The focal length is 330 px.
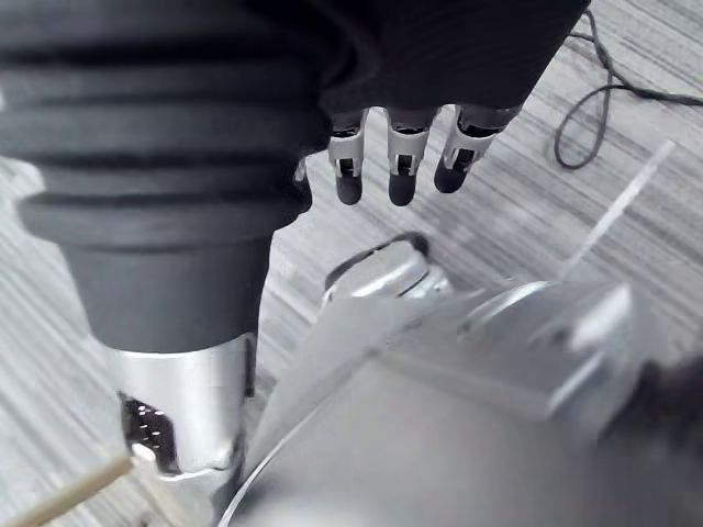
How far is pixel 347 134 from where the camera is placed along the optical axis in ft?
0.474

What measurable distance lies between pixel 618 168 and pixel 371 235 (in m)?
0.382

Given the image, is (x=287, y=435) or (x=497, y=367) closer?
(x=497, y=367)

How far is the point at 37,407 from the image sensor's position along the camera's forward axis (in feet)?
2.702

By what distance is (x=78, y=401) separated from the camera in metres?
0.782

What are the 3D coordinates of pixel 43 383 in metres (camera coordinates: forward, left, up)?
(0.822, 0.752, -0.272)

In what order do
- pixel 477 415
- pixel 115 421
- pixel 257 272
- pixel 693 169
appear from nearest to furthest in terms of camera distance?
pixel 257 272
pixel 477 415
pixel 693 169
pixel 115 421

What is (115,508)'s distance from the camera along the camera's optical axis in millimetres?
741

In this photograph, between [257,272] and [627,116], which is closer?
[257,272]

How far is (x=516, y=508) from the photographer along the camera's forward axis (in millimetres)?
90

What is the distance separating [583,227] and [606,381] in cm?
51.5

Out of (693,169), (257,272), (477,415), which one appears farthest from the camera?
(693,169)

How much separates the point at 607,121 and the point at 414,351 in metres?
0.591

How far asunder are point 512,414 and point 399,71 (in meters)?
0.087

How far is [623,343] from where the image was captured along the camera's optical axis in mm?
162

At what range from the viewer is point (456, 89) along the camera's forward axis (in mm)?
79

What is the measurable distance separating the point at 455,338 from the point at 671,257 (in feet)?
1.806

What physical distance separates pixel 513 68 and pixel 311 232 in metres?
0.555

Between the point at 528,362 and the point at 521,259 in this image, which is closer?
the point at 528,362

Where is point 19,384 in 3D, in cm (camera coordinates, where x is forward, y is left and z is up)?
(84.9, 84.5, -28.6)

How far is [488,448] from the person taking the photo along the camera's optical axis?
100mm

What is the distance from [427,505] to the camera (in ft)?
0.311

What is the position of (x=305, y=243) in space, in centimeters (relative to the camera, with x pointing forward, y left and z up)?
(62.5, 7.0, 6.1)
